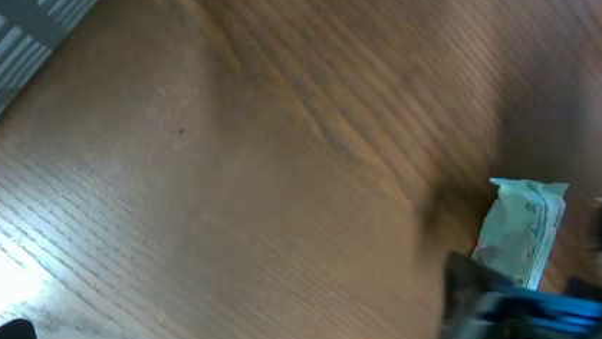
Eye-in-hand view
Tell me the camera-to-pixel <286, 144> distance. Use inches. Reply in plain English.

Around 12.4 inches.

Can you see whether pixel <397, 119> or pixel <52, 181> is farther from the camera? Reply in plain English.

pixel <397, 119>

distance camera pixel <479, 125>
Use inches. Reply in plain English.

That's 14.2 inches.

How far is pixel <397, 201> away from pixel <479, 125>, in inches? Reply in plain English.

Approximately 3.4 inches.

